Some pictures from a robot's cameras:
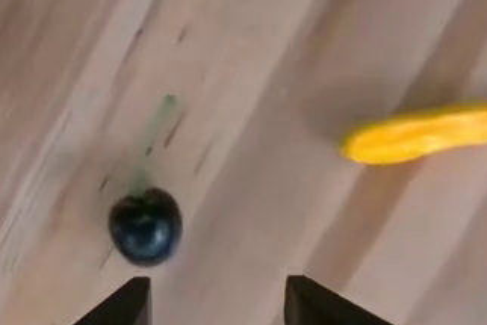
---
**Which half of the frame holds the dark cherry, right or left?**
Left

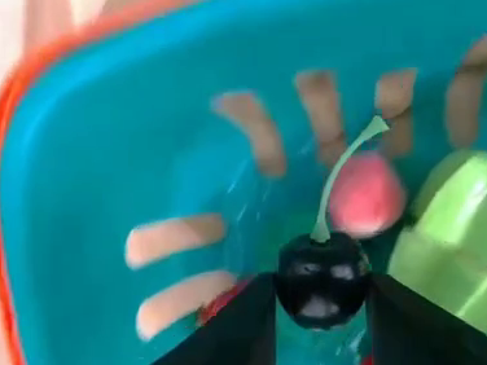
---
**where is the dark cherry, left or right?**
Right

